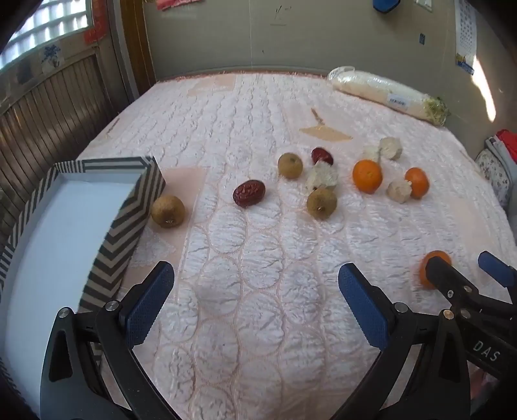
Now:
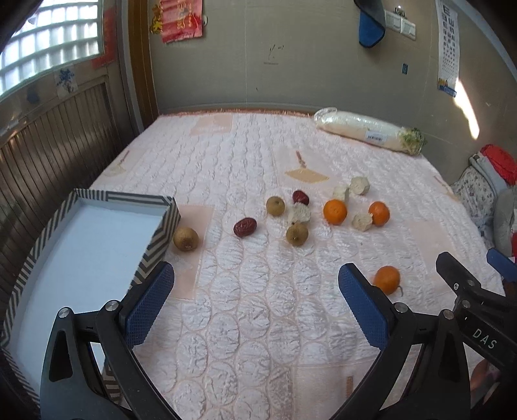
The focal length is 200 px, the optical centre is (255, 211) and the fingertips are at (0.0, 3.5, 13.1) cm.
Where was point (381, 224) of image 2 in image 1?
[419, 196]
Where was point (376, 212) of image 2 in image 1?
[414, 179]
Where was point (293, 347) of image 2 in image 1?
[316, 367]
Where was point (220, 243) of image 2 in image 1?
[215, 215]
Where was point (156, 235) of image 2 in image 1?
[127, 206]
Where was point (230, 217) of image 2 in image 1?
[230, 181]
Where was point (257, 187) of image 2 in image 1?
[266, 144]
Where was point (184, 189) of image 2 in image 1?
[174, 150]
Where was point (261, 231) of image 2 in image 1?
[271, 198]
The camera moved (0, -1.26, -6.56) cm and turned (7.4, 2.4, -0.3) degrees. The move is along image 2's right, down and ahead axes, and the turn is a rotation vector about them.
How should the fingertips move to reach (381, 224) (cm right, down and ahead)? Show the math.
In image 1: (419, 196)
Lens distortion: too large to triangulate
Depth ~ 23.9 cm
Right of the camera ~ 17.5 cm
Down from the camera ~ 1.9 cm
Offset = (right, down, depth) - fingertips = (17.5, 1.9, 23.9) - (0.0, 3.5, 13.1) = (17.5, -1.6, 10.8) cm
Between the fingers? no
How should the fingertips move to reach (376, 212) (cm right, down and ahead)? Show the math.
In image 1: (414, 179)
Lens distortion: too large to triangulate
Depth ~ 23.7 cm
Right of the camera ~ 16.4 cm
Down from the camera ~ 0.1 cm
Offset = (right, down, depth) - fingertips = (16.4, 0.1, 23.7) - (0.0, 3.5, 13.1) = (16.4, -3.4, 10.6) cm
Between the fingers? no
